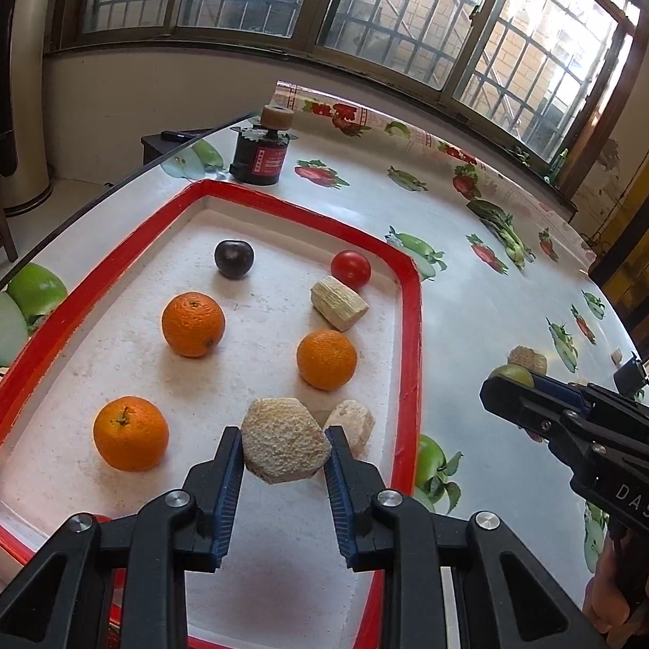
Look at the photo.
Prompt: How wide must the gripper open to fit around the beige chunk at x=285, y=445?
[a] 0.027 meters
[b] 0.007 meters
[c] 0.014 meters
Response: [a]

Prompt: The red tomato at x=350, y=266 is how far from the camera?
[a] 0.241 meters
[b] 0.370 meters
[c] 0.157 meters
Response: [a]

